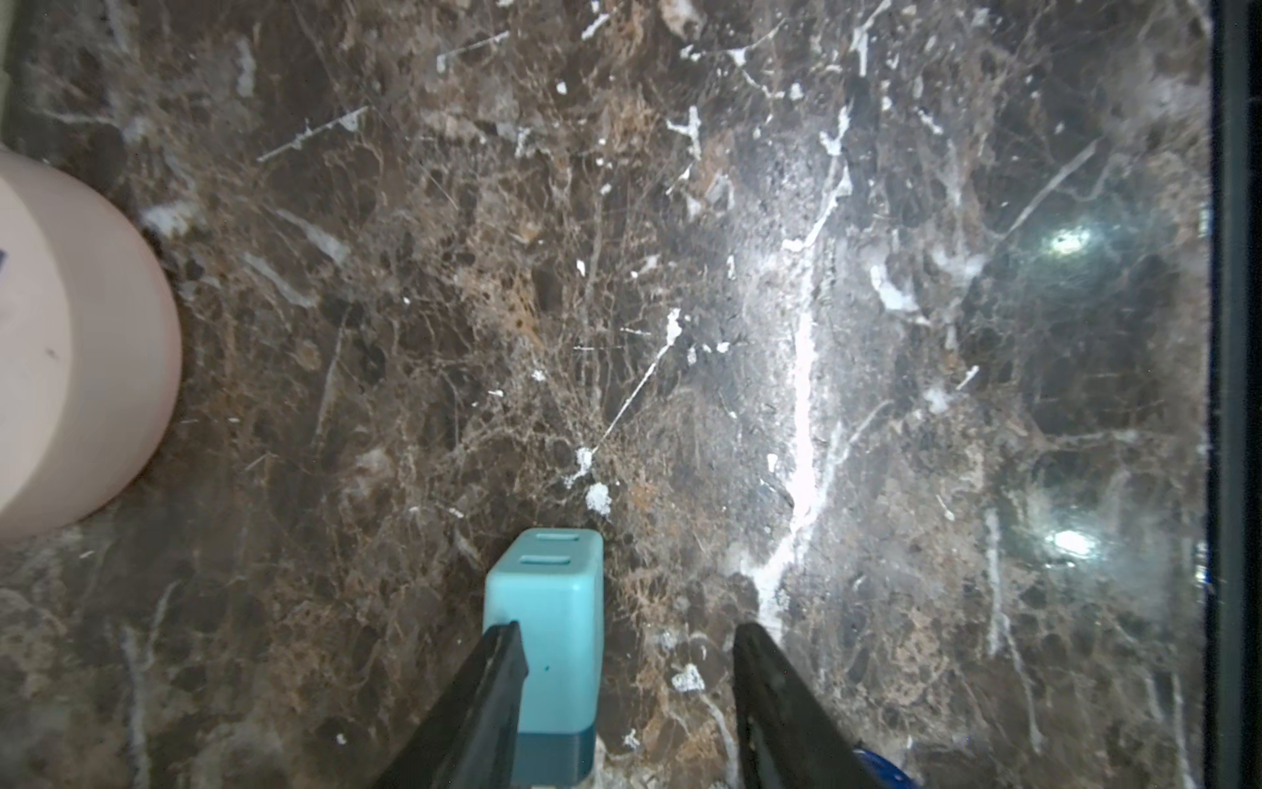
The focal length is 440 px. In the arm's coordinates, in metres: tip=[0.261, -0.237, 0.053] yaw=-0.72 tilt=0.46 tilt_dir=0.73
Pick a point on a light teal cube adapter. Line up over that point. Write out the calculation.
Light teal cube adapter: pixel (545, 582)
Where the gripper would land: (617, 557)
Error right in the image ≈ -0.018 m
Error up in the image ≈ 0.011 m, after correcting for the viewing angle (in raw pixels, the point is below the landing spot)
Image right, in the arm's axes = (cos(yaw), sin(yaw)) = (cos(-0.72), sin(-0.72)) = (0.752, -0.659)
Image up, in the arm's axes = (-sin(yaw), cos(yaw)) = (0.659, 0.752)
Move = error right × image right + error up × image up = -0.018 × (0.752, -0.659) + 0.011 × (0.659, 0.752) = (-0.006, 0.020) m
Target = tip + move = (0.261, -0.237) + (-0.006, 0.020) = (0.255, -0.217) m
Length of the move = √((-0.006)² + 0.020²) = 0.021 m
Lined up before the move (within 0.02 m)? 0.021 ≥ 0.02, so no
